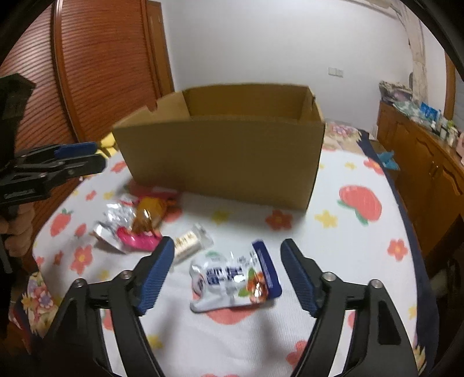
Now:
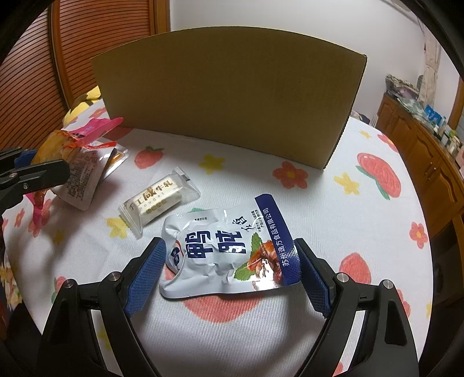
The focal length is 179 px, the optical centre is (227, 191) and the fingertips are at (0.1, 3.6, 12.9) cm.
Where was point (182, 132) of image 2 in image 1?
[194, 190]
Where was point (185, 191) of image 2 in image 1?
[202, 240]
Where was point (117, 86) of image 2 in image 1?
[138, 155]
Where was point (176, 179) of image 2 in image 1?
[195, 231]
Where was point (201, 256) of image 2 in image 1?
[216, 283]
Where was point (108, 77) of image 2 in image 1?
[129, 147]
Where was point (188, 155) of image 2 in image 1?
[201, 211]
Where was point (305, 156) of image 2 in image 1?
[289, 203]
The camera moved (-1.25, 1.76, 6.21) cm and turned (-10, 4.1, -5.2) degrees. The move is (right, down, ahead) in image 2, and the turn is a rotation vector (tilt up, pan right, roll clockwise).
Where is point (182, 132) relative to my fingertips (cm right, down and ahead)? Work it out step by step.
Same point in image 1: (194, 190)
Lens distortion: too large to triangulate
Depth ≈ 19.5 cm
Right of the camera ≈ -5.3 cm
Down from the camera ≈ -6.9 cm
From the fingertips = (right, down, depth) − fingertips = (-5.3, -6.9, 19.5) − (0.1, 3.6, 12.9) = (-5.4, -10.5, 6.6) cm
If I closed now, would that point be between the fingertips? no
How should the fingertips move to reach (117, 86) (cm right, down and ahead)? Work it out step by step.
Same point in image 1: (138, 155)
Lens distortion: too large to triangulate
Depth ≈ 16.2 cm
Right of the camera ≈ -13.6 cm
Down from the camera ≈ -13.1 cm
From the fingertips = (right, down, depth) − fingertips = (-13.6, -13.1, 16.2) − (0.1, 3.6, 12.9) = (-13.7, -16.7, 3.3) cm
If I closed now, would that point be between the fingertips? no
